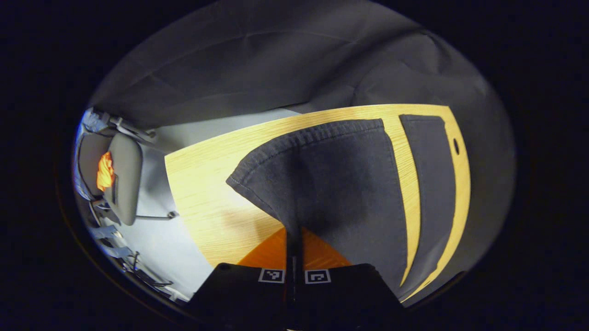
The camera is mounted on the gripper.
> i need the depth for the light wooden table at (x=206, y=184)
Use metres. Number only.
0.150
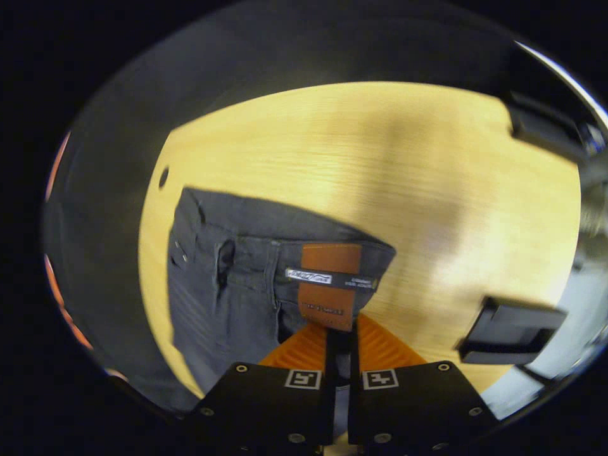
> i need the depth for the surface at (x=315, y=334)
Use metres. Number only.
0.108
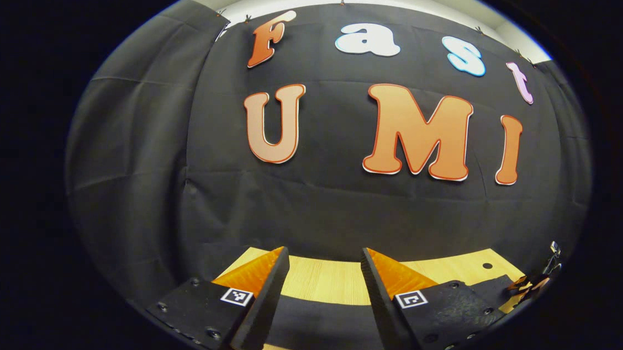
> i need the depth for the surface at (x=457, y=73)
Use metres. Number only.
0.366
